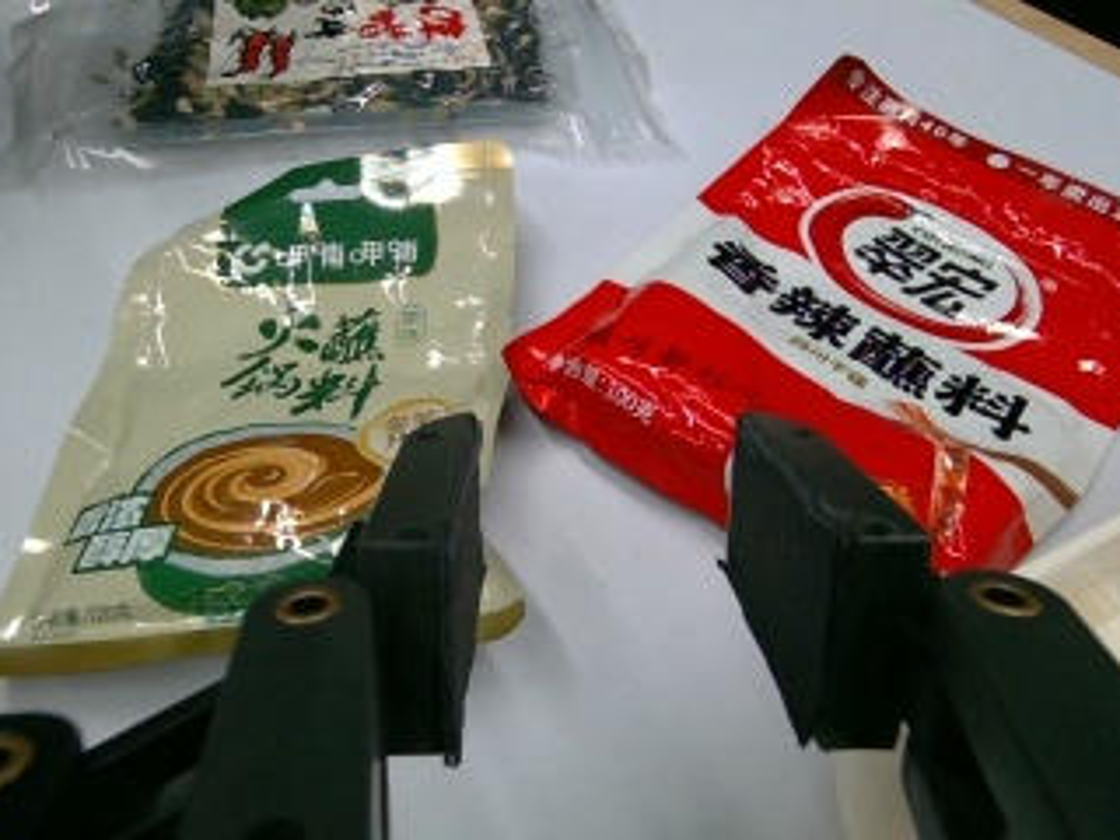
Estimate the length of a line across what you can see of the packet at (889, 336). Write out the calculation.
True size: about 15.4 cm
Edge pixels: (675, 218), (1100, 454)
Size in the image = sqrt((1100 - 675)^2 + (454 - 218)^2) = 486 px
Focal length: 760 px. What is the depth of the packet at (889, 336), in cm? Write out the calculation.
Depth = focal length * true size / size in the image = 760 * 15.4 / 486 = 24.1 cm
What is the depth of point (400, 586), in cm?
7.2
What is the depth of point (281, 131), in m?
0.300
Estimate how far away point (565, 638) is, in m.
0.186
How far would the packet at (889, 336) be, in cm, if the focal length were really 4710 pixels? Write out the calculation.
Depth = focal length * true size / size in the image = 4710 * 15.4 / 486 = 149.2 cm
